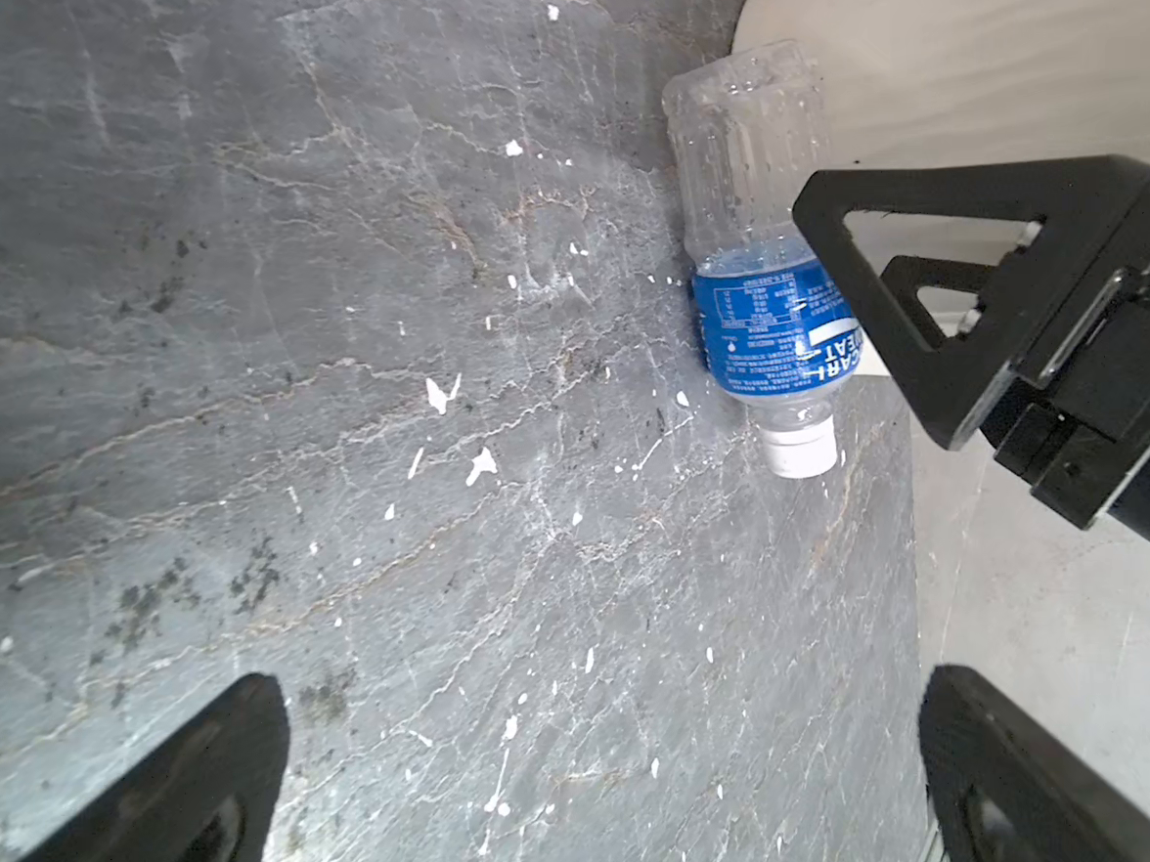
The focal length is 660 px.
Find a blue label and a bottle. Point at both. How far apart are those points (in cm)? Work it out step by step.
Blue label: pixel (780, 331), depth ~ 24.7 cm
Bottle: pixel (748, 127), depth ~ 23.3 cm
Difference in the image plane ~ 6.9 cm
Depth difference = 24.7 - 23.3 = 1.4 cm
Straight-line distance = sqrt(difference in the image plane**2 + depth difference**2) = sqrt(6.9**2 + 1.4**2) = 7.0 cm
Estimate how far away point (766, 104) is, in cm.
23.1
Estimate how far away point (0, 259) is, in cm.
10.8
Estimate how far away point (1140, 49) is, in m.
0.214
